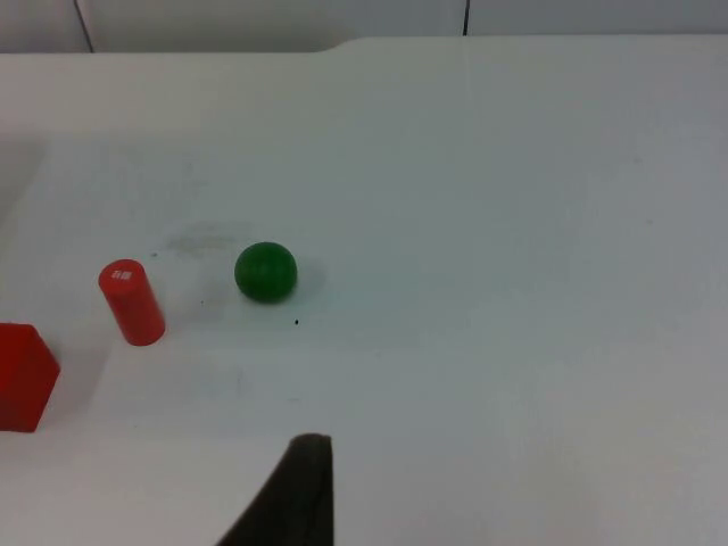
Prompt: what depth is the cylinder at 133,305 at
Give it in centimetres.
Response: 44.1 cm

Prompt: Which is the more distant of pixel 406,81 and pixel 132,381?
Response: Pixel 406,81

Prompt: Between pixel 157,154 and the cylinder at 133,305, how far is it (centimetres)?
Response: 21.2 cm

Prompt: What is the direct line distance between pixel 96,92 and pixel 588,121 (centimetres)?
Response: 46.1 cm

